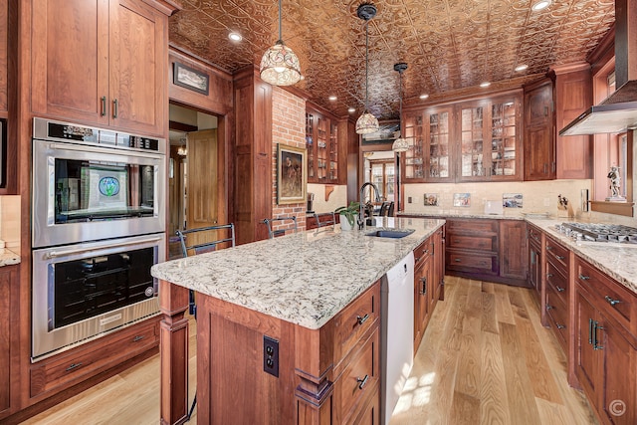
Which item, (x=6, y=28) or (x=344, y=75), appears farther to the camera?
(x=344, y=75)

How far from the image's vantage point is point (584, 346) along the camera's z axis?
162cm

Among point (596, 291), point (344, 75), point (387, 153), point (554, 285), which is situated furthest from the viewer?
point (387, 153)

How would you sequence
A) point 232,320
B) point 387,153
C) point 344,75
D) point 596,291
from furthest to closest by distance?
point 387,153 → point 344,75 → point 596,291 → point 232,320

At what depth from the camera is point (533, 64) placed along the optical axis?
3412 mm

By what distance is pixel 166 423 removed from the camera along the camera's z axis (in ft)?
4.20

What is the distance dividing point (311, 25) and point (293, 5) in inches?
12.4

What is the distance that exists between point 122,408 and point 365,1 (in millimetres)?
3296

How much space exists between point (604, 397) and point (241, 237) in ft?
10.9

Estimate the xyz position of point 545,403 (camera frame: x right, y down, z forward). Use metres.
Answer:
(1.35, 1.13, 1.68)

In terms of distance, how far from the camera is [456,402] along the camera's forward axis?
1704 mm

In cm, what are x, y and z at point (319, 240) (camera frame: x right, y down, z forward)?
(1, 19, 195)

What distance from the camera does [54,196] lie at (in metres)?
1.65

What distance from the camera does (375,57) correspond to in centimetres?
321

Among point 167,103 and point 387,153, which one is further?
point 387,153

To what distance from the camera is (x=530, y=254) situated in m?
3.43

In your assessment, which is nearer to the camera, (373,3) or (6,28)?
(6,28)

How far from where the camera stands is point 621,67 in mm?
1805

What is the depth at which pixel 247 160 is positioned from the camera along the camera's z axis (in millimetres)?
3543

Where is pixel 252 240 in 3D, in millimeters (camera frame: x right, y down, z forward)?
(-830, 349, 3551)

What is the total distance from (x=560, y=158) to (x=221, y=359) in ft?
14.2

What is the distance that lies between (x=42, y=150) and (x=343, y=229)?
6.62ft

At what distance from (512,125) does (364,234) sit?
3.50m
